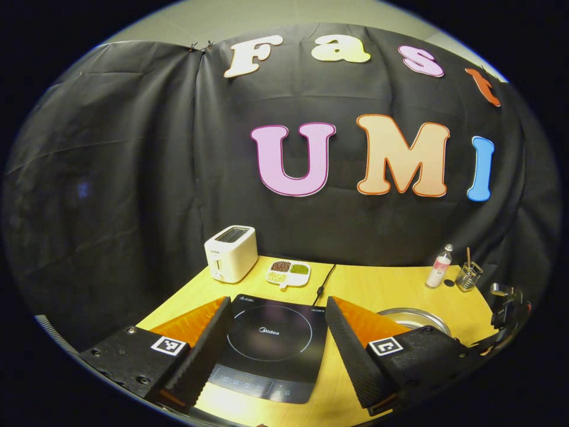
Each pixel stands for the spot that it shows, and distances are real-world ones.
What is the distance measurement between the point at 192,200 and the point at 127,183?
0.971 ft

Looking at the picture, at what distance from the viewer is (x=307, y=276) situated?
2.023 ft

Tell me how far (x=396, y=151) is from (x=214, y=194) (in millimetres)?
685

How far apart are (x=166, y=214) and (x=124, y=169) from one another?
259 mm

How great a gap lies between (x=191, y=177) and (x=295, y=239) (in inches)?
20.03

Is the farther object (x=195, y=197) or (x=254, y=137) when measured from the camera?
(x=195, y=197)

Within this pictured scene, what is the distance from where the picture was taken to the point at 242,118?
594 millimetres

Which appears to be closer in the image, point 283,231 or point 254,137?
point 254,137

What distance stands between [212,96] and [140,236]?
67.2cm

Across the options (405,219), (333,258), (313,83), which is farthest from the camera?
(333,258)

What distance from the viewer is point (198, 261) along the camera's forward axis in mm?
755

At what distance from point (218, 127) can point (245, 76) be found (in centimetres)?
26.3

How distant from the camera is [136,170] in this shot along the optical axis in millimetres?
496

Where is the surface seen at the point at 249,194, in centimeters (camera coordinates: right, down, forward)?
(-12.9, -8.1, 68.2)

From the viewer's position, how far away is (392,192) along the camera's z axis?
1.821 ft

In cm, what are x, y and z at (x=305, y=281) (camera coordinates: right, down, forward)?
(7.1, 25.5, 58.7)

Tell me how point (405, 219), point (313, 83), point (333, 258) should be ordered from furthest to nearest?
point (333, 258) → point (405, 219) → point (313, 83)

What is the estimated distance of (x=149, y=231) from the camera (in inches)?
22.12

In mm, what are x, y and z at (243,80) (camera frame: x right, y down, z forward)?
(-150, -577, 539)

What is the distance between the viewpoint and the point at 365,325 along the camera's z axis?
9.0 cm

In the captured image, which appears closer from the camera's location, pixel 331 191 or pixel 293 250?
pixel 331 191

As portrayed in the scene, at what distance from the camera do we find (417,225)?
0.566 metres

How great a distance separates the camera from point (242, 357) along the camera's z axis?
26.5cm
